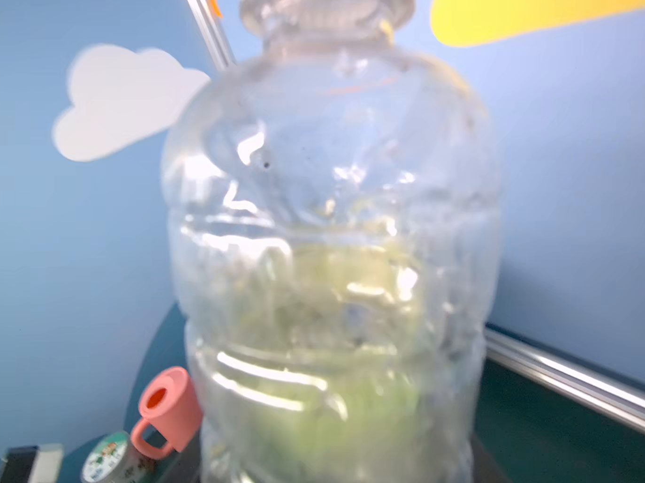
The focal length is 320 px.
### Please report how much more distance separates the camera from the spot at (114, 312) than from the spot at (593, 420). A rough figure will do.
18 centimeters

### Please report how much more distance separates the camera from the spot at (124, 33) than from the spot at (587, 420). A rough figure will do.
9 centimeters

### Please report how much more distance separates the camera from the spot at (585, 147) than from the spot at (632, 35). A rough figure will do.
7 centimeters

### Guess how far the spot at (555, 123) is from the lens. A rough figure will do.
32 centimeters

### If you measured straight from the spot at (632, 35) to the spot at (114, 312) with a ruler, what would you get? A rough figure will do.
83 centimeters

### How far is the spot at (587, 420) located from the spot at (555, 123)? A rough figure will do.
40 centimeters

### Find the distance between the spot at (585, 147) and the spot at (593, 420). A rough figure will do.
37 centimeters

